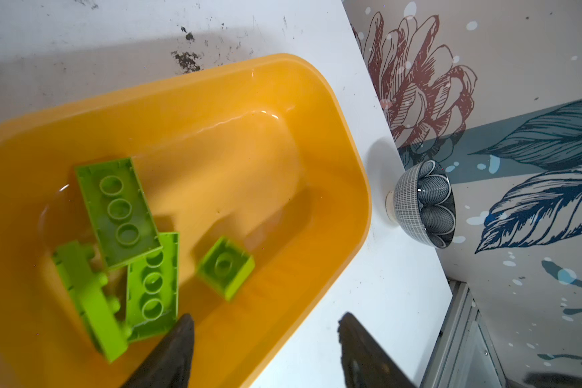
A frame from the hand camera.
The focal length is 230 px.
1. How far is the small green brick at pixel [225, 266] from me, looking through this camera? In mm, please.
About 181 mm.
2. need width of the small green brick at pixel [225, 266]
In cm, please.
About 3.7 cm.
